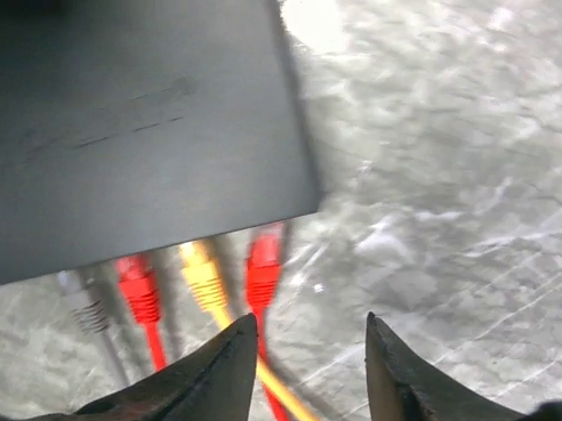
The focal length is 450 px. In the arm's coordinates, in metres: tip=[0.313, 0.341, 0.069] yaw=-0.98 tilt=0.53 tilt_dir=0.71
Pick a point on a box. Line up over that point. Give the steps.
Box: at (122, 126)
Where the gripper would land: (323, 270)
Error right in the picture ≈ -0.069 m
Error up in the picture ≈ 0.063 m
Picture right, in the arm's axes = (cos(yaw), sin(yaw)) = (cos(-0.98), sin(-0.98)) = (0.557, -0.830)
Picture up, in the arm's axes = (-sin(yaw), cos(yaw)) = (0.830, 0.557)
Move = error right * picture right + error up * picture up = -0.069 * (0.557, -0.830) + 0.063 * (0.830, 0.557) = (0.014, 0.092) m
Target = tip + move = (0.313, 0.341) + (0.014, 0.092) = (0.327, 0.433) m
Distance to move = sqrt(0.014^2 + 0.092^2) = 0.093 m
Lined up before moving (within 0.02 m)? 0.093 >= 0.02, so no
